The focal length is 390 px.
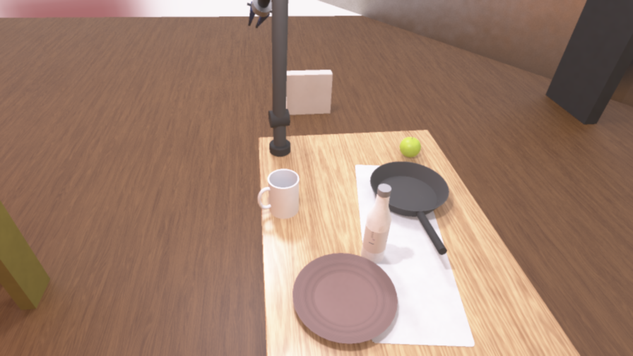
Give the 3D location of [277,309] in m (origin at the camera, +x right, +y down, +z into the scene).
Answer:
(-0.089, 0.301, 0.893)

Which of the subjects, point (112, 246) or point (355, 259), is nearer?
point (355, 259)

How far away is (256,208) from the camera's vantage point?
2.207m

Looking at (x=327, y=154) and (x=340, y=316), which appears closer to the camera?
(x=340, y=316)

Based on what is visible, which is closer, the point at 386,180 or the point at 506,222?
the point at 386,180

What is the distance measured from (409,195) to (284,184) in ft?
1.288

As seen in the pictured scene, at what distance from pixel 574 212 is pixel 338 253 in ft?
6.310

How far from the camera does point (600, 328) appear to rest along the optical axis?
1.687 meters

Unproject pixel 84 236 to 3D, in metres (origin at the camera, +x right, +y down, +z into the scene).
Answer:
(-1.194, 0.303, 1.996)

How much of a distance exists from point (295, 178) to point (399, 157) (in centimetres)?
45.0

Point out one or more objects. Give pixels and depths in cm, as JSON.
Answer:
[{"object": "plate", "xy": [345, 298], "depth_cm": 91.4}, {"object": "pan", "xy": [413, 193], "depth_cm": 122.2}, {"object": "bottle", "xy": [377, 226], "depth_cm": 91.8}, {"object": "mug", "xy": [282, 197], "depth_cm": 107.1}]

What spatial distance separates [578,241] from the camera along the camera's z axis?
6.850 feet

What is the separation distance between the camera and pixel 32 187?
2.281 meters

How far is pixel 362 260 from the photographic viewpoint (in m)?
0.988

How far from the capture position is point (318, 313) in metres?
0.877

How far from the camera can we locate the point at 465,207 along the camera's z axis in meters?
1.187

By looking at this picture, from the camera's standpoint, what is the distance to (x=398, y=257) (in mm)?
1022

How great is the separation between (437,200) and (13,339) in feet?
5.681
